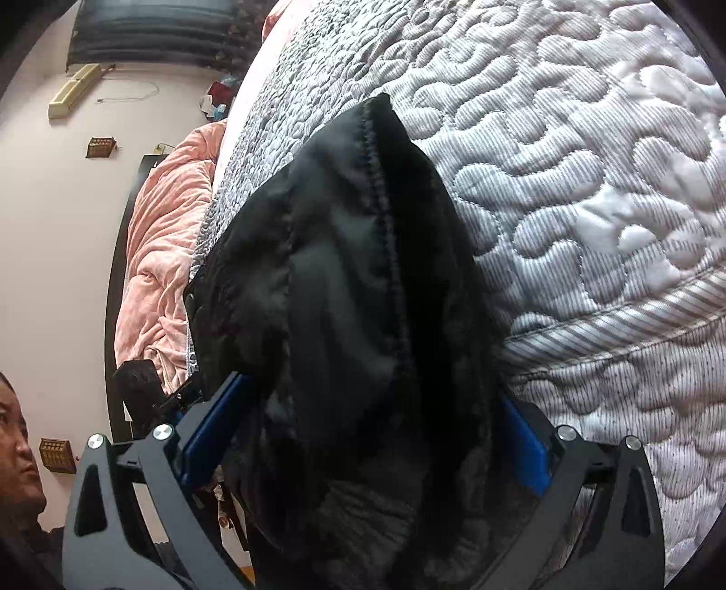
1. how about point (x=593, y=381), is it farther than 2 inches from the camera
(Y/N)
Y.
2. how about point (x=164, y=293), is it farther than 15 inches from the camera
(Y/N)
Y.
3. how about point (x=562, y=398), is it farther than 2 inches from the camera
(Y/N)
Y.
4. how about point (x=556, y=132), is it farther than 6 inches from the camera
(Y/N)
N.
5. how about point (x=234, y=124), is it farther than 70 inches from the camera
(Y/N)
N.
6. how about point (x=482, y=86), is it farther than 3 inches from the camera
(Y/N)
Y.
